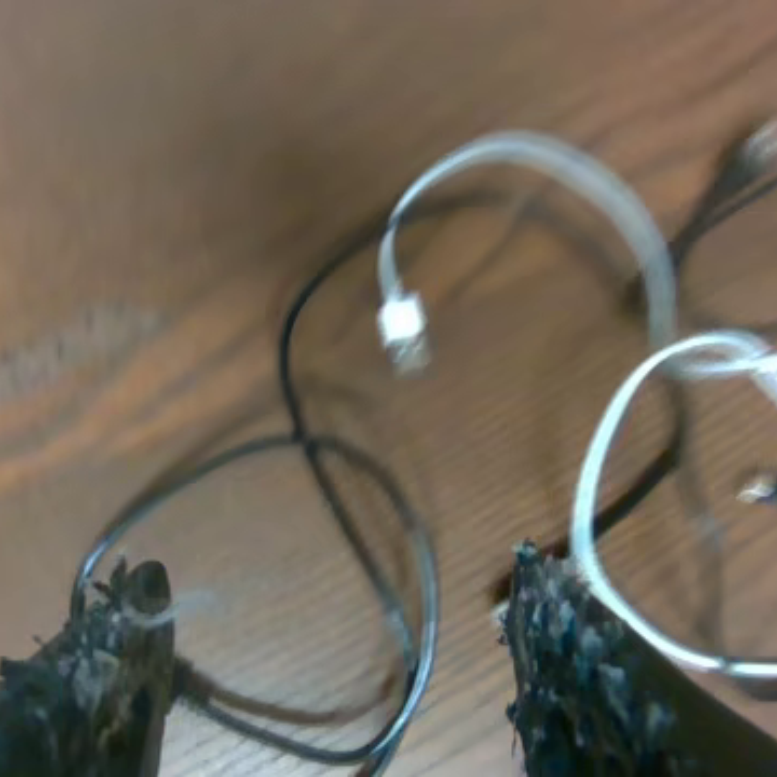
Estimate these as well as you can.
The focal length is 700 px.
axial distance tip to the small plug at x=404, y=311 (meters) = 0.19
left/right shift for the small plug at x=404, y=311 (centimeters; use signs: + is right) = 3
